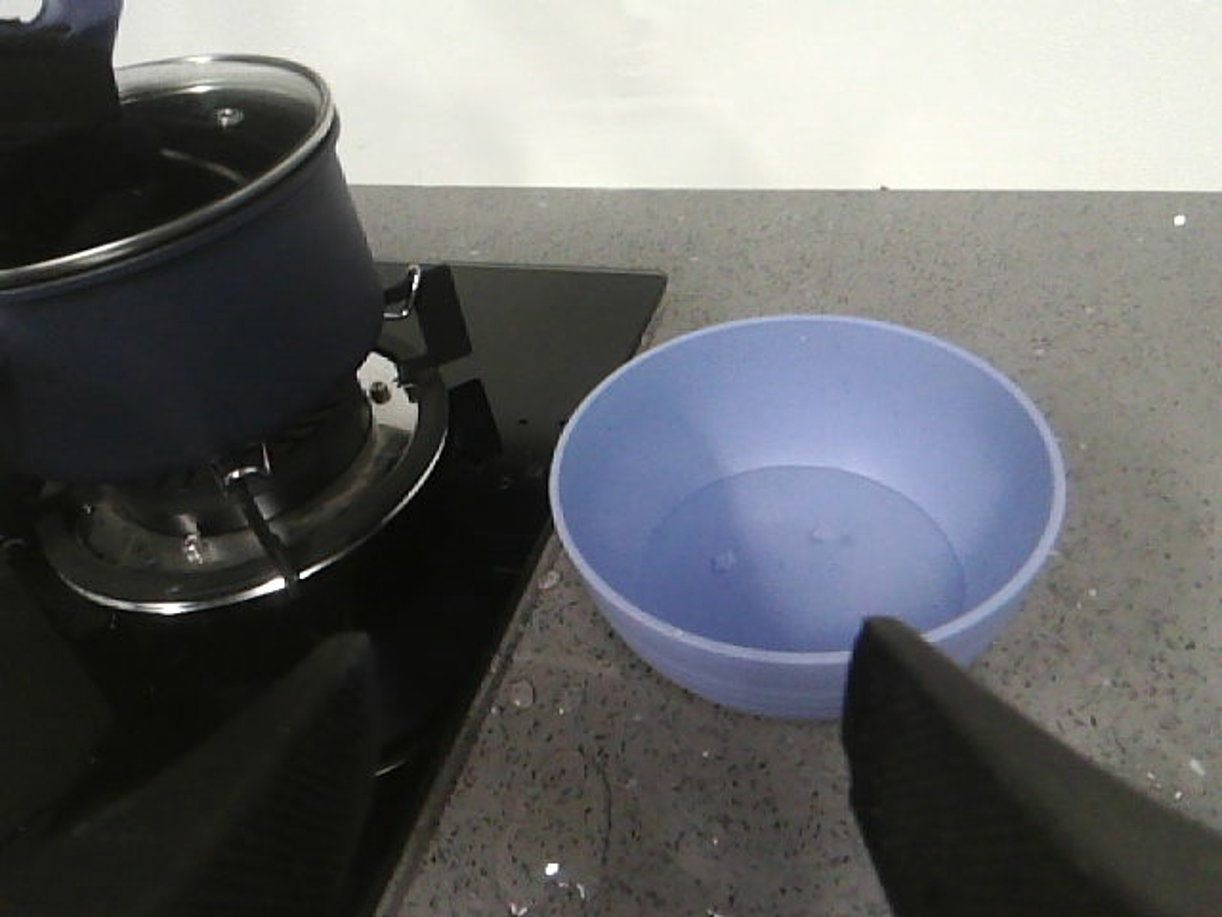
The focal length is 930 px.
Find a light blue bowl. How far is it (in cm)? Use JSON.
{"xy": [812, 507], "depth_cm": 34.3}
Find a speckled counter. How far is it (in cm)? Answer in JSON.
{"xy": [1070, 249], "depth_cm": 46.6}
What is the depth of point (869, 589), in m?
0.314
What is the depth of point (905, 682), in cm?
9.5
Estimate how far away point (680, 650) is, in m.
0.239
